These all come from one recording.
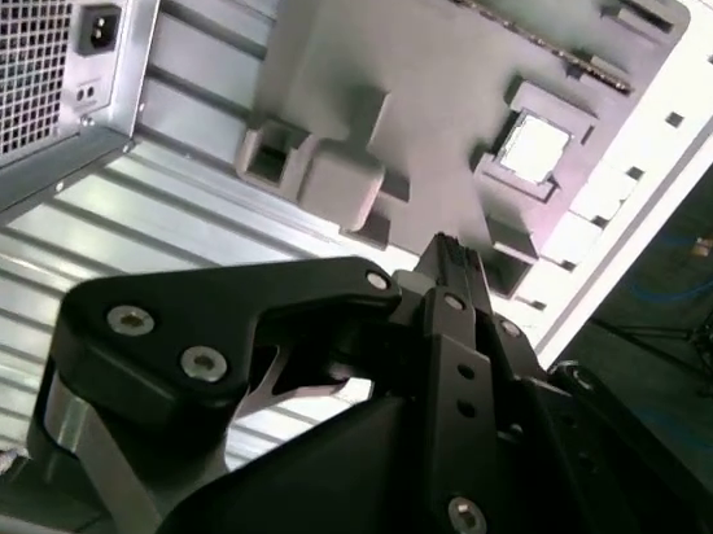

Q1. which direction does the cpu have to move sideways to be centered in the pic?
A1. left

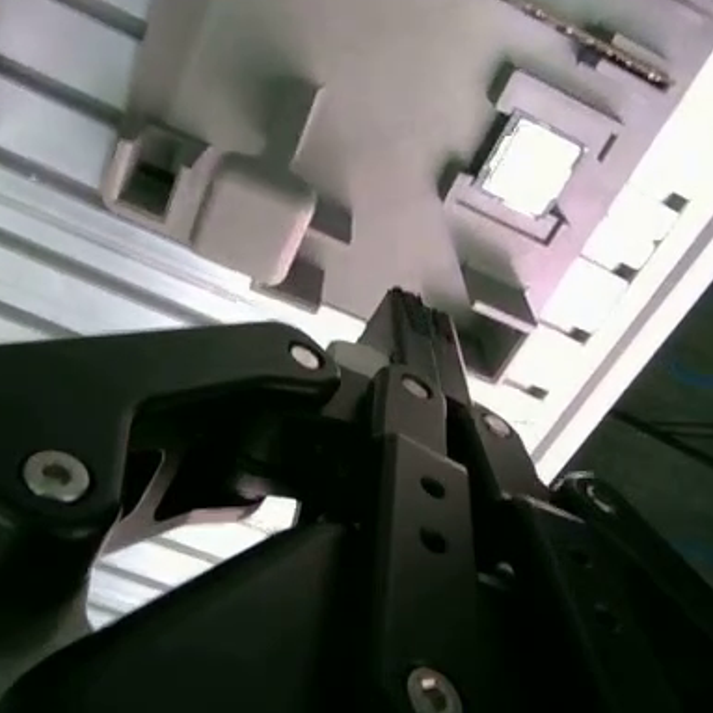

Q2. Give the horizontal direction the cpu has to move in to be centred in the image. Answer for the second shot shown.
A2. left

